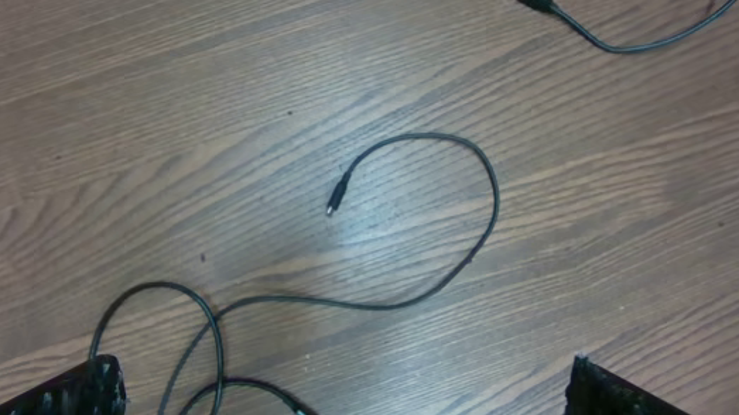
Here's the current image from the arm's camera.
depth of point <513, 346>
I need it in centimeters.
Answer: 41.1 cm
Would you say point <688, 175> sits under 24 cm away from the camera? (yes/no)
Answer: no
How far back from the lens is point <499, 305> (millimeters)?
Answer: 413 mm
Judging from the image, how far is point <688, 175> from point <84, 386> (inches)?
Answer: 19.9 in
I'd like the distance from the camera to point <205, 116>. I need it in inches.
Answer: 15.8 in
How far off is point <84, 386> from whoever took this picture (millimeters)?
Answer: 79 mm
